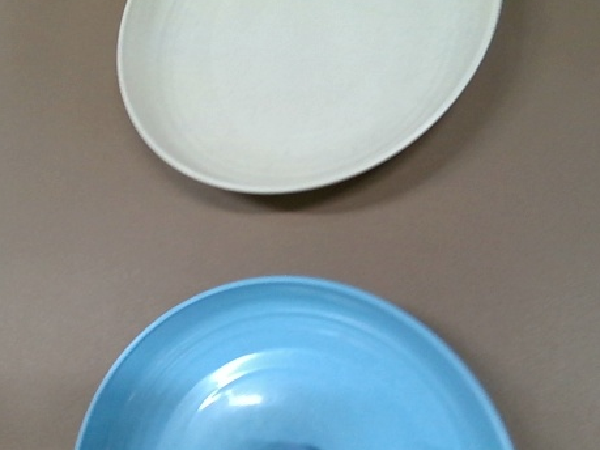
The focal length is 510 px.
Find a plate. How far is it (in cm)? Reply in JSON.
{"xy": [266, 86], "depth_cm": 28.3}
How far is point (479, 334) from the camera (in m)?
0.227
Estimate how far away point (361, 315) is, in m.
0.227
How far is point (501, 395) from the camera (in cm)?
22.0
